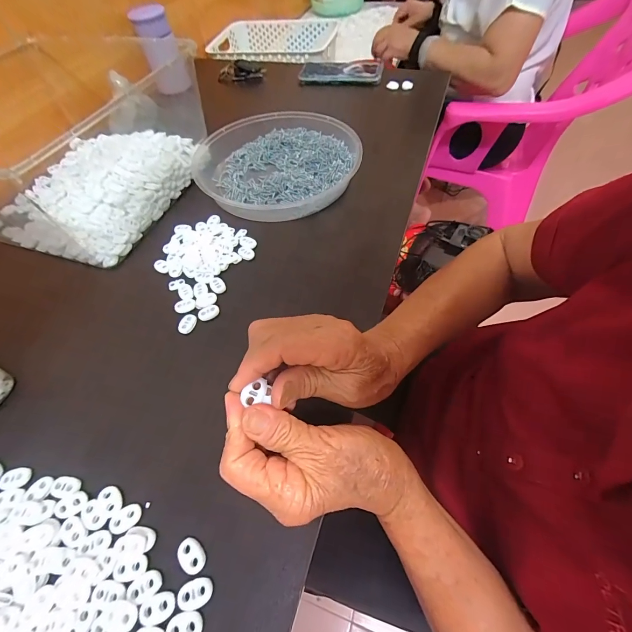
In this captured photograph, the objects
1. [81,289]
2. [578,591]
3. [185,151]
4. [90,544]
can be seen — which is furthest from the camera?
[185,151]

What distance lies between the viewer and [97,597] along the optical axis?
0.214 meters

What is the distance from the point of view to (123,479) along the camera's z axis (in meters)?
0.256

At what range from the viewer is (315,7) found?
1189 mm

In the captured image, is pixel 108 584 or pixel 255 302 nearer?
pixel 108 584

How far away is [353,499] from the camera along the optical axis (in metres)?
0.184

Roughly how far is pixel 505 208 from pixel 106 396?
1214 mm

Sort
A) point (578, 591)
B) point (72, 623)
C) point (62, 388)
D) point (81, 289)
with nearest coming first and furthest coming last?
point (578, 591), point (72, 623), point (62, 388), point (81, 289)

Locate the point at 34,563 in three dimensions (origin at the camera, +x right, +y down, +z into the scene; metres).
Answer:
(-0.196, 0.173, 0.221)

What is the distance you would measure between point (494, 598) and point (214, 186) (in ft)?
1.722

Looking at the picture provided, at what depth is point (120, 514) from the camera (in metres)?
0.240

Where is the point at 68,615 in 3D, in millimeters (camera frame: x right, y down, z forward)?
(-162, 195, 206)

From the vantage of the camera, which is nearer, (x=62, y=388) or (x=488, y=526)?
(x=488, y=526)

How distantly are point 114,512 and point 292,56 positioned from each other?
92.2 cm

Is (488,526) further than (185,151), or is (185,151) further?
(185,151)

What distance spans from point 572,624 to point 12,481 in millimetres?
402

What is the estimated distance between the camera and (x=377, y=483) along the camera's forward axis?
0.187 meters

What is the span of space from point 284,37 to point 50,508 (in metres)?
1.129

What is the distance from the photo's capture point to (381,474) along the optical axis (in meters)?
0.189

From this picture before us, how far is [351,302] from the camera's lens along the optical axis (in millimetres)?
352

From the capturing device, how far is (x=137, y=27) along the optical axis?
58.5 cm

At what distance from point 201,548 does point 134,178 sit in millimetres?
424

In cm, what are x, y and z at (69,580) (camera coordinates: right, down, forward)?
(-16.7, 17.9, 21.4)
